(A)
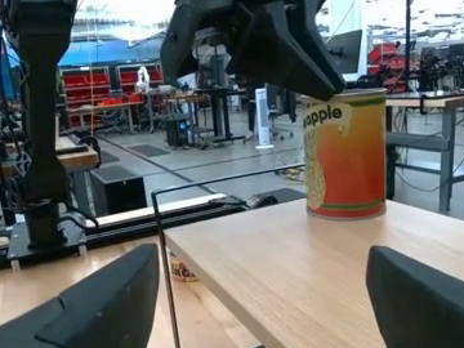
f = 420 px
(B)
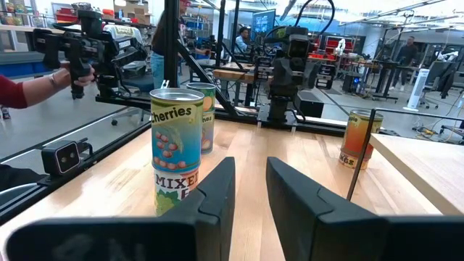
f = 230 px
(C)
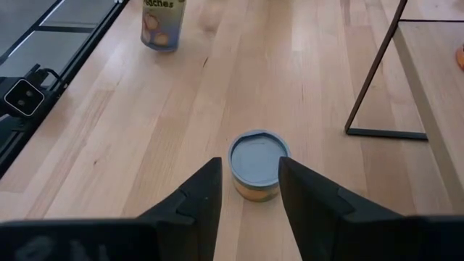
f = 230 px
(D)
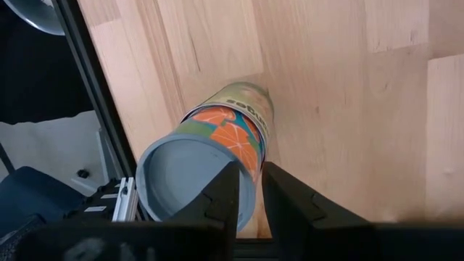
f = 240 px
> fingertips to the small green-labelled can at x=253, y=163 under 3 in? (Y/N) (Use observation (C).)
N
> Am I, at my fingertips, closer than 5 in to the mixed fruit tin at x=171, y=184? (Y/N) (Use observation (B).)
N
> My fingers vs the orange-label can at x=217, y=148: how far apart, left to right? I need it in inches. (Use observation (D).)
To line the gripper up with the orange-label can at x=217, y=148, it needs to move 0.7 in left.
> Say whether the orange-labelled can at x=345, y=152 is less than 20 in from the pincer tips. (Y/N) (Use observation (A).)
Y
